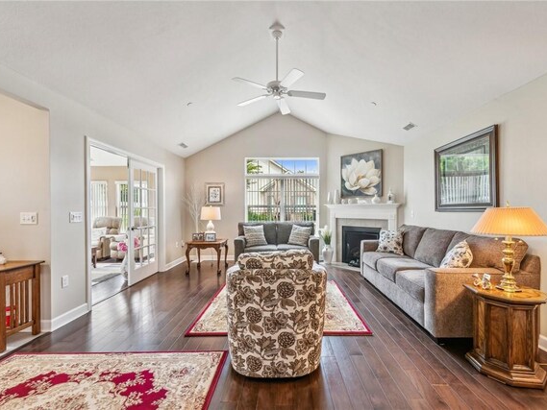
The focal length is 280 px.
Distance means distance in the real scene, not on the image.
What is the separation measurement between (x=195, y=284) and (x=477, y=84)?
4593 millimetres

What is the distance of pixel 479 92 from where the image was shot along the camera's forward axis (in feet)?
9.86

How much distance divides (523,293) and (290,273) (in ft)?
5.84

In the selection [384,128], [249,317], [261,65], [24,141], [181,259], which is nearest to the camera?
[249,317]

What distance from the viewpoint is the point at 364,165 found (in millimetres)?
5835

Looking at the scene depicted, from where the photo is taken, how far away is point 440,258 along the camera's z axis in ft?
11.2

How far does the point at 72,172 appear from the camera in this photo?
328 centimetres

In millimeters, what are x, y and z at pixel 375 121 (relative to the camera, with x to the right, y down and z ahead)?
(1725, -1412, 4715)

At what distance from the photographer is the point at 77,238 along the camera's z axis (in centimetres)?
334

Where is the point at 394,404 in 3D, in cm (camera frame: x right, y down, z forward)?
(77, 126, 177)

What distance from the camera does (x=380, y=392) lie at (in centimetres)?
189

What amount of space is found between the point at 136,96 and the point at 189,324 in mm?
2891

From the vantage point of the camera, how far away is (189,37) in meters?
2.96

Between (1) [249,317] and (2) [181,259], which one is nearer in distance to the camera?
(1) [249,317]

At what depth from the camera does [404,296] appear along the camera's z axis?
3.17m

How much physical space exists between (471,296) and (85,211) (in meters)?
4.24

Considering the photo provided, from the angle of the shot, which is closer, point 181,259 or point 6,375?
point 6,375

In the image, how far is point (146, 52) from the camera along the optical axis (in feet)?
9.69

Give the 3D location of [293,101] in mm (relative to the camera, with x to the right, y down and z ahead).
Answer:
(405, -2046, 5552)

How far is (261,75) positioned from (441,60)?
2483 mm

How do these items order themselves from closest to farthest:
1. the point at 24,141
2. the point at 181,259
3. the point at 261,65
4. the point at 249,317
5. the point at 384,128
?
1. the point at 249,317
2. the point at 24,141
3. the point at 261,65
4. the point at 384,128
5. the point at 181,259

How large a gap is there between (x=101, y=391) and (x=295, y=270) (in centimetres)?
154

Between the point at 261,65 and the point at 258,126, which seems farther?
the point at 258,126
